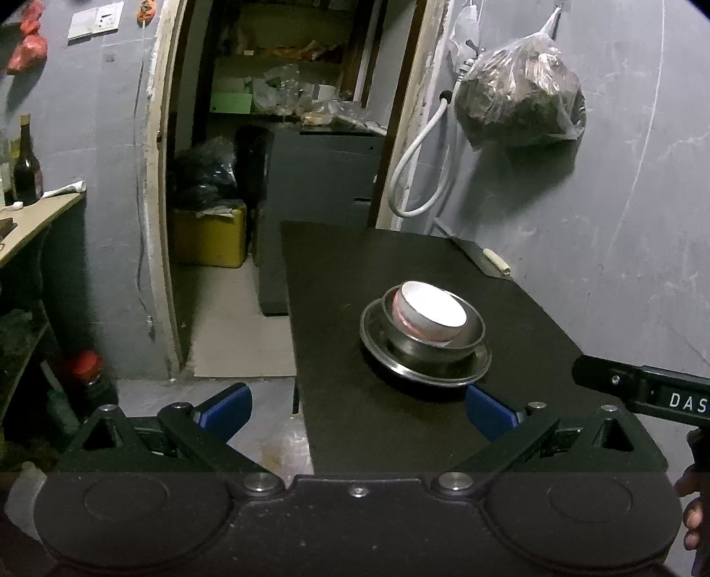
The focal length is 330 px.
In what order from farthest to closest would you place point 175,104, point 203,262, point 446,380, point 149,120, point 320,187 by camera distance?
point 203,262, point 320,187, point 175,104, point 149,120, point 446,380

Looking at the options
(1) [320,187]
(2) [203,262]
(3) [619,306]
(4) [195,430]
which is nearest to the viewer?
(4) [195,430]

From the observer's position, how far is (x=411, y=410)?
1.095 feet

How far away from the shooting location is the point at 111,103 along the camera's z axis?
570 mm

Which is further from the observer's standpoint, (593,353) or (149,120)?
(149,120)

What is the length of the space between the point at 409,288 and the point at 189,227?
1649mm

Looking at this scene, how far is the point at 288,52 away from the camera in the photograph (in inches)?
60.90

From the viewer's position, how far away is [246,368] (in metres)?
1.290

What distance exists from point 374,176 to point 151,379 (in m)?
1.237

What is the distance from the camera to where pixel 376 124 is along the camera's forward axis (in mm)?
1281

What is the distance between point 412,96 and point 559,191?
21.20 inches

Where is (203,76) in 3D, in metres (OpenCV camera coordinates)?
(-0.912, -1.343, 1.457)

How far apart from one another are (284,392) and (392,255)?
2.704 feet

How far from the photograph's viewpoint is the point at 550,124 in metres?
0.460

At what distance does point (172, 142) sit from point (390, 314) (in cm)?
89.8

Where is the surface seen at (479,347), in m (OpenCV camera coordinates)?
(0.156, 0.056, 0.405)

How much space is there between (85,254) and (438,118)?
3.682ft

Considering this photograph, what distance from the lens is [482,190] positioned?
0.776 metres

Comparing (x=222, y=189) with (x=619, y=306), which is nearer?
(x=619, y=306)

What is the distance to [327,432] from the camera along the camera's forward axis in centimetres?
29.2

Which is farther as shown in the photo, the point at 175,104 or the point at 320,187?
the point at 320,187

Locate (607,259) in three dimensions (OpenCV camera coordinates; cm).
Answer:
(42.8, -7.7, 44.9)

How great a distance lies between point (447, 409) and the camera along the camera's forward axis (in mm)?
342
